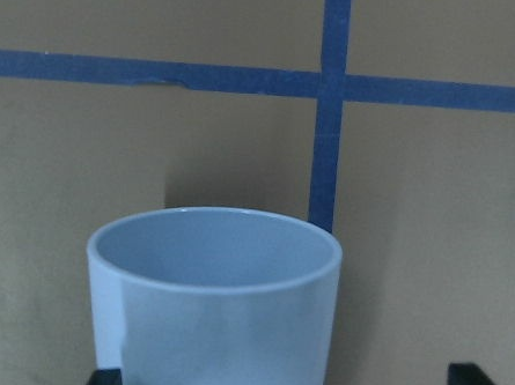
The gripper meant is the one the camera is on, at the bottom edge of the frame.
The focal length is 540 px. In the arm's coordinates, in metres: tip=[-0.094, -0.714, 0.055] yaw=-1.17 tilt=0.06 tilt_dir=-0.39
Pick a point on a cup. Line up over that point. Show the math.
Cup: pixel (212, 296)
Where the gripper would land: (281, 378)
Offset right in the picture ≈ -0.020 m
Offset up in the picture ≈ 0.032 m
Picture right, in the arm's axes = (cos(yaw), sin(yaw)) = (cos(-1.17), sin(-1.17)) = (0.390, -0.921)
Picture up, in the arm's axes = (-sin(yaw), cos(yaw)) = (0.921, 0.390)
Move = offset right × picture right + offset up × picture up = -0.020 × (0.390, -0.921) + 0.032 × (0.921, 0.390) = (0.022, 0.031) m
Goal = tip + move = (-0.094, -0.714) + (0.022, 0.031) = (-0.072, -0.683) m
Length of the move = √(0.022² + 0.031²) = 0.038 m
Lined up before moving (within 0.02 m)? 0.038 ≥ 0.02, so no
